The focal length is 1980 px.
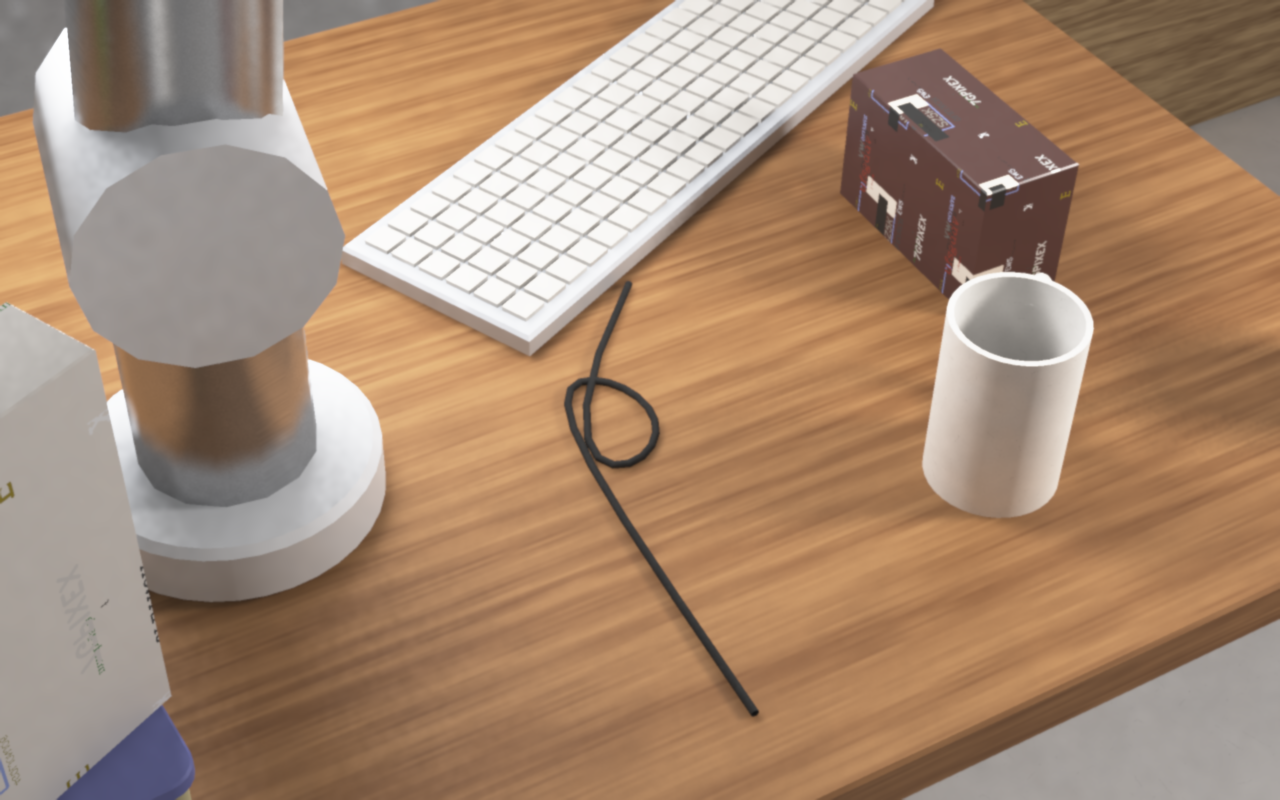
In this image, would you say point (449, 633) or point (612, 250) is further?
point (612, 250)

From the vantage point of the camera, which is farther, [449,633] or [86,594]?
[449,633]

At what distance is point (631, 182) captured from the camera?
1126 millimetres

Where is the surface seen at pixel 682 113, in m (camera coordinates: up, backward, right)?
(0.170, -1.174, 0.025)

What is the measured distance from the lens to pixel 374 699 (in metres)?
0.865

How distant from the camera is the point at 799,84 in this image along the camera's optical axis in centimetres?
119.9

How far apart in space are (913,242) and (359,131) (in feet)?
1.116

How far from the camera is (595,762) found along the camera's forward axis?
2.763 ft

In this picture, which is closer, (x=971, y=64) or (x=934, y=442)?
(x=934, y=442)

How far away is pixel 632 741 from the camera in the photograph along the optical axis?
851 millimetres

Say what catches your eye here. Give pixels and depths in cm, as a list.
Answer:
- mug [1003, 401]: 90.5 cm
- box [954, 173]: 103.1 cm

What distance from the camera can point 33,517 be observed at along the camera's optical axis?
2.063ft

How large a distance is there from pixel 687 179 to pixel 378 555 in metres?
0.317

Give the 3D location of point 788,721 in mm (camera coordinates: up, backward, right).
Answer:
(-140, -860, 65)

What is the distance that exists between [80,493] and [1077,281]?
0.623 meters

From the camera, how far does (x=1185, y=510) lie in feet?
3.152

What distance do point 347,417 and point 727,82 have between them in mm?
377

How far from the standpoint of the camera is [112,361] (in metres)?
1.025
